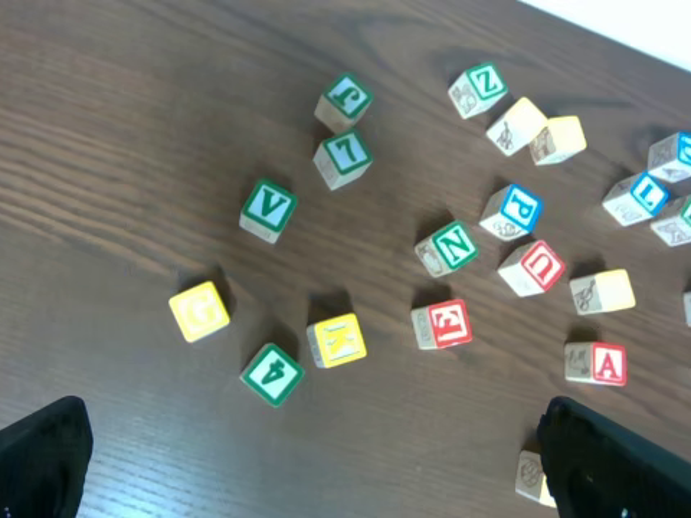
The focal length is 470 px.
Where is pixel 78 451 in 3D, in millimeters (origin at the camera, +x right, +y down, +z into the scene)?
(-54, 39, 90)

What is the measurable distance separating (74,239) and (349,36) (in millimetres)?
276

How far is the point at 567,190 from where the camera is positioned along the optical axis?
0.428 metres

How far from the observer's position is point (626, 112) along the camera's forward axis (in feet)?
1.528

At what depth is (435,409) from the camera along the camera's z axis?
354 mm

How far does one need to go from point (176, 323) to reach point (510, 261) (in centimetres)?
26.1

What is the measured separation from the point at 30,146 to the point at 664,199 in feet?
1.651

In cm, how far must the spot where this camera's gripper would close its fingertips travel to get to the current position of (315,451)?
25.1

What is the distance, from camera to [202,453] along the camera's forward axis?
304 millimetres

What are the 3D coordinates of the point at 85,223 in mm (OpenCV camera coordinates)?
(-182, -25, 313)

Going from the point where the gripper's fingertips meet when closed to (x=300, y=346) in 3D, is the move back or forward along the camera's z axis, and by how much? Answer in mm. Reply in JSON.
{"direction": "forward", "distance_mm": 242}

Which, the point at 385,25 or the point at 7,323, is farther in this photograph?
the point at 385,25

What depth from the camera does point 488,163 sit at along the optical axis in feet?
1.350

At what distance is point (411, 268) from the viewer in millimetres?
372

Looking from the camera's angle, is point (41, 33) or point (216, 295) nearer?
point (216, 295)

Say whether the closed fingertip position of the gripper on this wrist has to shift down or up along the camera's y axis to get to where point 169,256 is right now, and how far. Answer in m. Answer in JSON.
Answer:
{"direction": "up", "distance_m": 0.035}

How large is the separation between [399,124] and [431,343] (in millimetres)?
183

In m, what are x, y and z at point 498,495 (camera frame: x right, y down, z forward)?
(0.113, 0.176, 0.354)

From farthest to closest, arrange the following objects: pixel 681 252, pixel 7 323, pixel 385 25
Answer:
pixel 681 252 > pixel 385 25 > pixel 7 323

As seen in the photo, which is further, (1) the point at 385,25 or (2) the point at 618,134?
(2) the point at 618,134

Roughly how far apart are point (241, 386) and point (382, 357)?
105mm

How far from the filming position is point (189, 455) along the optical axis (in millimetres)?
302

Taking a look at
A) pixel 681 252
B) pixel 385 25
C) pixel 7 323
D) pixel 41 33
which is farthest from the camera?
pixel 681 252

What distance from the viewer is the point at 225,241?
1.106 ft

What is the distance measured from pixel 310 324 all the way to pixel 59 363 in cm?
17.0

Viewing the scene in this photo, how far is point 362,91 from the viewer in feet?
1.176

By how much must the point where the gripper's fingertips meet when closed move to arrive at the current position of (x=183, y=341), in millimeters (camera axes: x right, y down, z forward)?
(-104, 23, 220)
